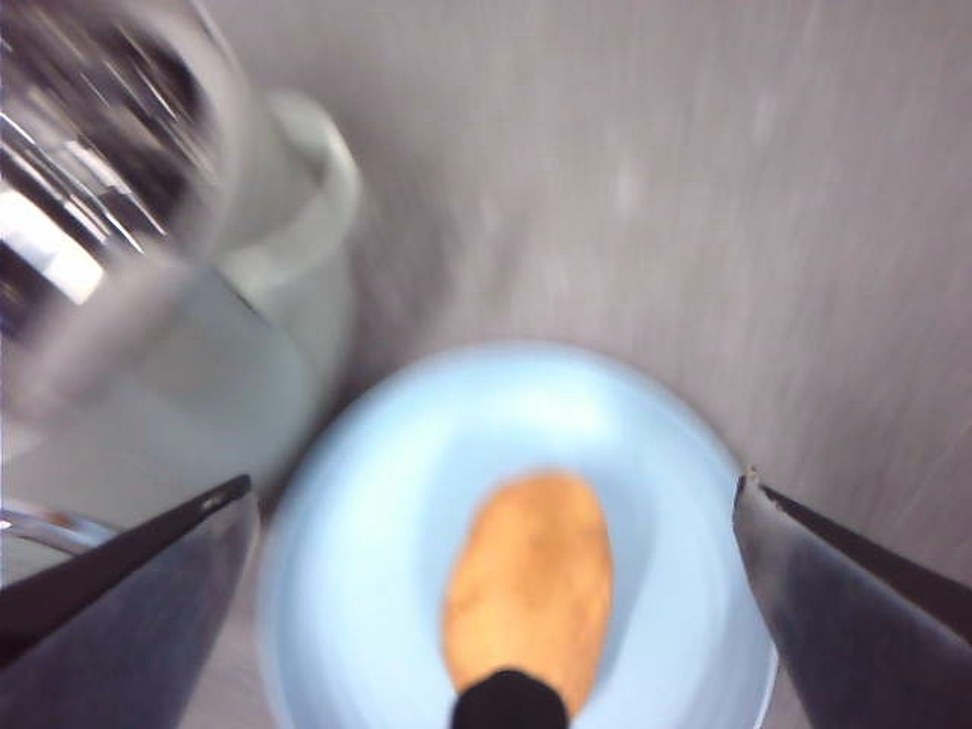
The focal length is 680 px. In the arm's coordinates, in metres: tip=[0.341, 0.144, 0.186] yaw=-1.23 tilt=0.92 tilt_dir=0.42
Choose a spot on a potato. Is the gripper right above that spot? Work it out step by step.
Potato: at (527, 591)
Where the gripper would land: (528, 613)
Offset right in the picture ≈ 0.000 m
Offset up in the picture ≈ 0.007 m
Picture right, in the arm's axes = (cos(yaw), sin(yaw)) = (cos(-1.23), sin(-1.23)) = (0.334, -0.942)
Picture up, in the arm's axes = (-sin(yaw), cos(yaw)) = (0.942, 0.334)
Move = offset right × picture right + offset up × picture up = 0.000 × (0.334, -0.942) + 0.007 × (0.942, 0.334) = (0.007, 0.002) m
New position = tip + move = (0.341, 0.144) + (0.007, 0.002) = (0.348, 0.146) m
Distance to move = √(0.007² + 0.002²) = 0.007 m
Lined up (within 0.02 m)? 0.007 < 0.02, so yes
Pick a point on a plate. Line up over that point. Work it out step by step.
Plate: at (380, 501)
Where the gripper would land: (528, 613)
Offset right in the picture ≈ -0.067 m
Offset up in the picture ≈ 0.059 m
Picture right, in the arm's axes = (cos(yaw), sin(yaw)) = (cos(-1.23), sin(-1.23)) = (0.334, -0.942)
Picture up, in the arm's axes = (-sin(yaw), cos(yaw)) = (0.942, 0.334)
Move = offset right × picture right + offset up × picture up = -0.067 × (0.334, -0.942) + 0.059 × (0.942, 0.334) = (0.033, 0.083) m
New position = tip + move = (0.341, 0.144) + (0.033, 0.083) = (0.374, 0.227) m
Distance to move = √(0.033² + 0.083²) = 0.089 m
Lined up before the move (within 0.02 m)? 0.089 ≥ 0.02, so no
